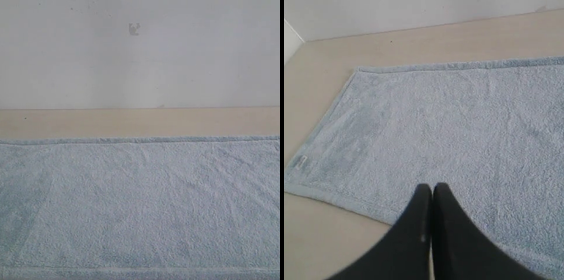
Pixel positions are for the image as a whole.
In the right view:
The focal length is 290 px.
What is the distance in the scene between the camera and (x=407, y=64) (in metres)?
0.70

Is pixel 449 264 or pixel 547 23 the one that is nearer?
pixel 449 264

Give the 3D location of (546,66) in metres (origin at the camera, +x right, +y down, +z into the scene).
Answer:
(0.217, -0.130, 0.503)

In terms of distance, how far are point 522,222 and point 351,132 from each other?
40.8cm

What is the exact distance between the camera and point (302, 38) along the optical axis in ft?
3.46

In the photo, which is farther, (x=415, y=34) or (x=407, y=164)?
(x=415, y=34)

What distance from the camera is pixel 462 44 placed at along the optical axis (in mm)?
650

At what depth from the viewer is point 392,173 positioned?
20.34 inches

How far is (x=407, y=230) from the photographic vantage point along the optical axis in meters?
0.08

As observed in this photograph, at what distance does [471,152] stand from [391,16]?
50.2 cm

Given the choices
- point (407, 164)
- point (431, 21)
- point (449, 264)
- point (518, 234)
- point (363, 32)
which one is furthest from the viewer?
point (363, 32)

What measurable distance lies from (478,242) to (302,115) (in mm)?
779

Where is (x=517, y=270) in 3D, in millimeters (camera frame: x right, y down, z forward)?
(20, 28, 62)

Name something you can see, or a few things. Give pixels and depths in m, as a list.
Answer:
- towel (493, 134): 0.471 m

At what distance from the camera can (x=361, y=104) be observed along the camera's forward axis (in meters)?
0.68

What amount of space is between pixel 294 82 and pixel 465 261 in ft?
3.17

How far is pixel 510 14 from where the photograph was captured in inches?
24.87

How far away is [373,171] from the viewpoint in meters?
0.54
